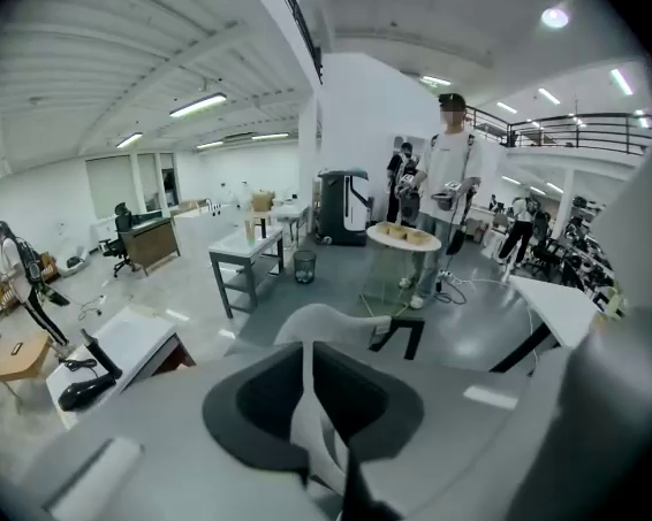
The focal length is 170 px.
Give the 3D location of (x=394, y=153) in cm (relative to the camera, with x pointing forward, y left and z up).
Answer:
(295.5, -135.1, 204.3)

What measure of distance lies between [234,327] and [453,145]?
91.69 inches

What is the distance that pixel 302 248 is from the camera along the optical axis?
2441mm

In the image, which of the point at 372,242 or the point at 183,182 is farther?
the point at 183,182

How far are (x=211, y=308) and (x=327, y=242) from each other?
1770mm

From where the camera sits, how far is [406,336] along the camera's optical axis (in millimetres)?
1159

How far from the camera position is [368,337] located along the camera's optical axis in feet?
1.603

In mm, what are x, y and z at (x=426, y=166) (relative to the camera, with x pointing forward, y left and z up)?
(1231, -835, 761)

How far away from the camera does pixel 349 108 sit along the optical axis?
8.840ft

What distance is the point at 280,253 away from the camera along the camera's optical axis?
1.851 metres

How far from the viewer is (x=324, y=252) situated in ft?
7.811

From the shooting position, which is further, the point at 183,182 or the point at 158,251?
the point at 183,182

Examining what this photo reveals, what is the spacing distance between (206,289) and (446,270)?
3.009 meters

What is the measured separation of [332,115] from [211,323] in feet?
12.842

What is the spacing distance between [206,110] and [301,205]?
296.9 centimetres

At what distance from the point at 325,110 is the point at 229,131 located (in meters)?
2.812

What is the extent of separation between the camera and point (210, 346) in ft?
3.941

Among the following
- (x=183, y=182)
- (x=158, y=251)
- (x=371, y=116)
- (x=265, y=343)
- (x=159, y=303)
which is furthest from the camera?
(x=183, y=182)

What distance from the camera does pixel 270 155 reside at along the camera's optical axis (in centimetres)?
421.0

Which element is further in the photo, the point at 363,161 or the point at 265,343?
the point at 363,161

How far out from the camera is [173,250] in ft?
7.961

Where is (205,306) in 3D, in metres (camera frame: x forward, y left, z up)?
(1.619, 1.311, -0.517)

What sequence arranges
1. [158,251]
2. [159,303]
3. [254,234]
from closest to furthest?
1. [254,234]
2. [159,303]
3. [158,251]
